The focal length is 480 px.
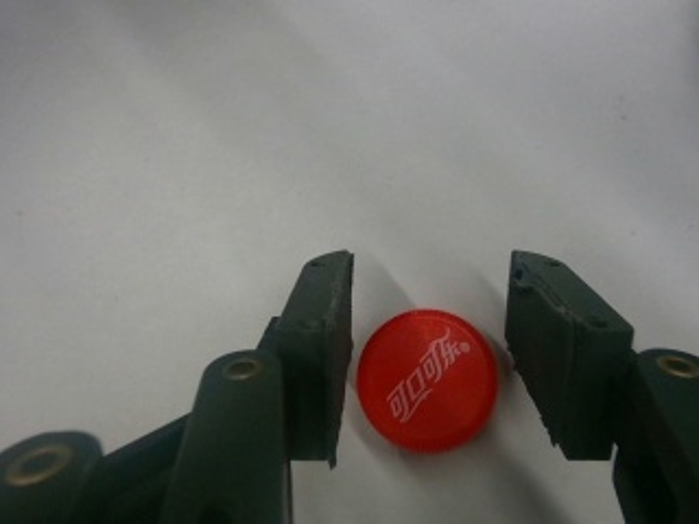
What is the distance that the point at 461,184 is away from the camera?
0.120 meters

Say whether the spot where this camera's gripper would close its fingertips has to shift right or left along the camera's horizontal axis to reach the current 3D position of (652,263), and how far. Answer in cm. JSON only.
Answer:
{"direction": "right", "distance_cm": 5.3}

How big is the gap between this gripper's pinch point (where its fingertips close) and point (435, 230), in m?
0.016

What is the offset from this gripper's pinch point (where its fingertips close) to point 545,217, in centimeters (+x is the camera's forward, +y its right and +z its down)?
(0.2, 3.0, -1.7)

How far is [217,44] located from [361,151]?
0.201 ft

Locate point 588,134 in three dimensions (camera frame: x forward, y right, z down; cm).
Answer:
(11.8, 6.2, -3.3)

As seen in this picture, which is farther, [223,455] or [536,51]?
[536,51]

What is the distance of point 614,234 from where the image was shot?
0.357 feet

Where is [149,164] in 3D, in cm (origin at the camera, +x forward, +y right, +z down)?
(13.9, -5.6, -2.7)

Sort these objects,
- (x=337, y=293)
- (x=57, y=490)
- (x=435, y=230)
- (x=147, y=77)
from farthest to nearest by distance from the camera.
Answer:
(x=147, y=77) → (x=435, y=230) → (x=337, y=293) → (x=57, y=490)

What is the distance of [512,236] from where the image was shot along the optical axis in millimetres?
113

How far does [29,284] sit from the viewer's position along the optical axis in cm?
13.2

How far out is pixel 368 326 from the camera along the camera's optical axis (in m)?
0.113

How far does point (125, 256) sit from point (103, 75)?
0.207 ft

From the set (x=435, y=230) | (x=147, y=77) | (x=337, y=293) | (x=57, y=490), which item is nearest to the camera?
(x=57, y=490)

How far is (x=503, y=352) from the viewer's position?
0.316 ft

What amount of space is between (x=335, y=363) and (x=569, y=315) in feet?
0.119

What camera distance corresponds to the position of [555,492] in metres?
0.094

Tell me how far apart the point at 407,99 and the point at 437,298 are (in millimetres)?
58

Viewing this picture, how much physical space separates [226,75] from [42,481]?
0.120 m

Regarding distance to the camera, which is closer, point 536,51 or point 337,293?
point 337,293

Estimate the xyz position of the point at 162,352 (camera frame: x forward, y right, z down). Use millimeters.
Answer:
(120, -45, 22)

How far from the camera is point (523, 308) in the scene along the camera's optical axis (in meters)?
0.082

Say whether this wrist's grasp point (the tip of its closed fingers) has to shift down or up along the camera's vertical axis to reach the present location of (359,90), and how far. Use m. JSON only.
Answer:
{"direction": "up", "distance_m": 0.055}

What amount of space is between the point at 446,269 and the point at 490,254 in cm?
1.1

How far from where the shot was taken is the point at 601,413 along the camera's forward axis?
0.221 feet

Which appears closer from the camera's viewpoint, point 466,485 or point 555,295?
point 555,295
